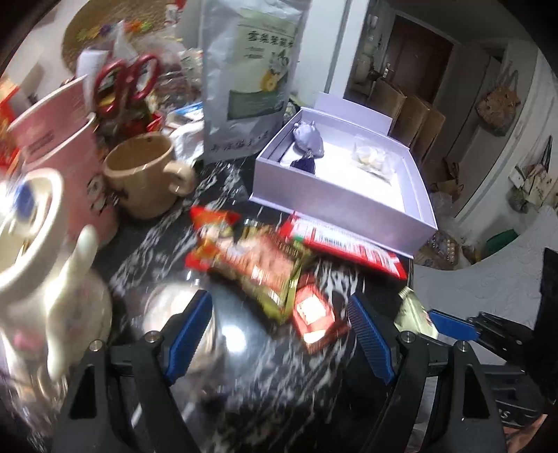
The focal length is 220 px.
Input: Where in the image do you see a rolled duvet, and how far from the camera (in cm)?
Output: not in frame
